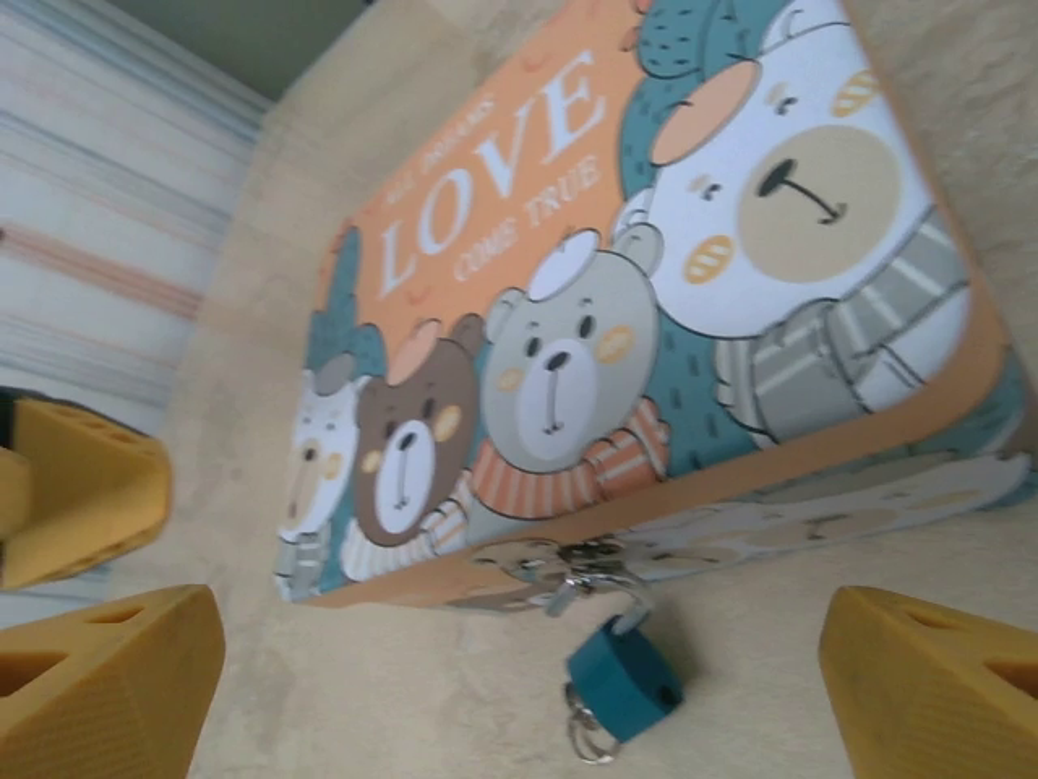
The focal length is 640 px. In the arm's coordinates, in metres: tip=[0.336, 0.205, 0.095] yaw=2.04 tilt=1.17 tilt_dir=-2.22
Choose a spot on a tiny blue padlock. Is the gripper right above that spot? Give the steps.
Tiny blue padlock: at (625, 675)
Going straight down, the gripper lands at: (782, 659)
Offset right in the image ≈ -0.028 m
Offset up in the image ≈ -0.003 m
Image right, in the arm's axes = (cos(yaw), sin(yaw)) = (cos(2.04), sin(2.04)) = (-0.452, 0.892)
Image up, in the arm's axes = (-sin(yaw), cos(yaw)) = (-0.892, -0.452)
Move = offset right × image right + offset up × image up = -0.028 × (-0.452, 0.892) + (-0.003) × (-0.892, -0.452) = (0.015, -0.024) m
Goal = tip + move = (0.336, 0.205) + (0.015, -0.024) = (0.351, 0.181) m
Distance to move = √(0.015² + (-0.024)²) = 0.028 m
Lined up (within 0.02 m)? 0.028 ≥ 0.02, so no
